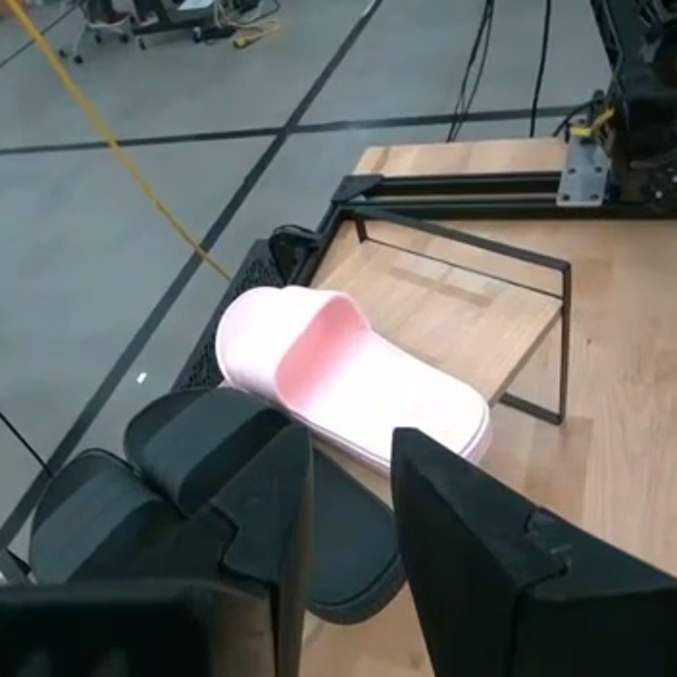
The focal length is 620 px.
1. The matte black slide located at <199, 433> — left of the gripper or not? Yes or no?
yes
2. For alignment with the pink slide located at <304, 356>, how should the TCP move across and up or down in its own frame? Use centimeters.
0.7 centimeters left; 10.3 centimeters down
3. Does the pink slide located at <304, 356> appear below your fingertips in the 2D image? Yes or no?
no
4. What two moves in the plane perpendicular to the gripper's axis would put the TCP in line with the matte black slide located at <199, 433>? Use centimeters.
7.8 centimeters left; 13.9 centimeters down
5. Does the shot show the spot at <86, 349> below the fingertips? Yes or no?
no
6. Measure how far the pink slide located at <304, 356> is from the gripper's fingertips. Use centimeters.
about 34.5 centimeters
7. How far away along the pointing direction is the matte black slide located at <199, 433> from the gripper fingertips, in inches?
about 11.0 inches
